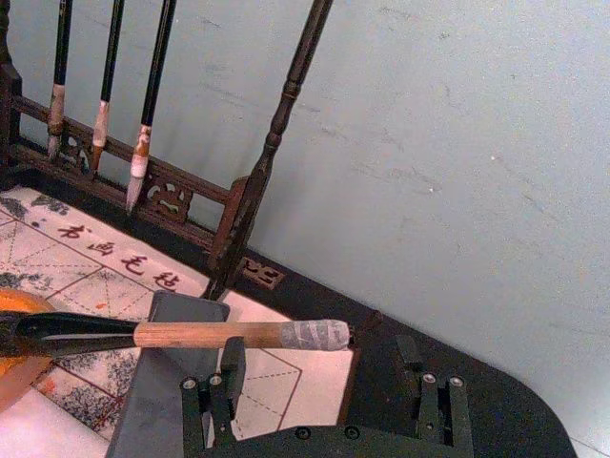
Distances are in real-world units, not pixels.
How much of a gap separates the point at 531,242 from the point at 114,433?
0.380 m

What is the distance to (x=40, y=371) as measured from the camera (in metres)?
0.231

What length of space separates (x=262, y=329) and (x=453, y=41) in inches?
11.77

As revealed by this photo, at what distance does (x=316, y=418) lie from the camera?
0.280m

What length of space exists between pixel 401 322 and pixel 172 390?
30.7cm

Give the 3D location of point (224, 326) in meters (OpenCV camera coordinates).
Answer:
(-0.041, 0.050, 0.194)

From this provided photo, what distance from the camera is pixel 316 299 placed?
0.414m

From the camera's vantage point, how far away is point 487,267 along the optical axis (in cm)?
39.1

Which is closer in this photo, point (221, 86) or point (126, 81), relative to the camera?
point (221, 86)

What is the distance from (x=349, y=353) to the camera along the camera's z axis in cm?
35.1

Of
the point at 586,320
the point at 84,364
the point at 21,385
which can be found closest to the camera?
the point at 21,385

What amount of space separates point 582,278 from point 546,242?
5.1 cm

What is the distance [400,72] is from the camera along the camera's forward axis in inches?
13.72

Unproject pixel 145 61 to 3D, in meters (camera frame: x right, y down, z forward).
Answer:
(-0.175, -0.187, 0.414)

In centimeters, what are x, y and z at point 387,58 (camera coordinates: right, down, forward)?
(7.9, -15.9, 34.8)

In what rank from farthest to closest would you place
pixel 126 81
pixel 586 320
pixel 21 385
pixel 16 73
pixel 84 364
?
pixel 126 81
pixel 586 320
pixel 16 73
pixel 84 364
pixel 21 385

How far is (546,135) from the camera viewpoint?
33.4 cm

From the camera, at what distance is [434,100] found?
0.349 m

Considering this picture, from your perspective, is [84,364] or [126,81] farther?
[126,81]

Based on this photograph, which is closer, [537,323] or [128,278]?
[128,278]

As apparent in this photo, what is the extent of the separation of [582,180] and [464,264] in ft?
0.428

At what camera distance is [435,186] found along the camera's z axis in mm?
377

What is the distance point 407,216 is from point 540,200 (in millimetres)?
124
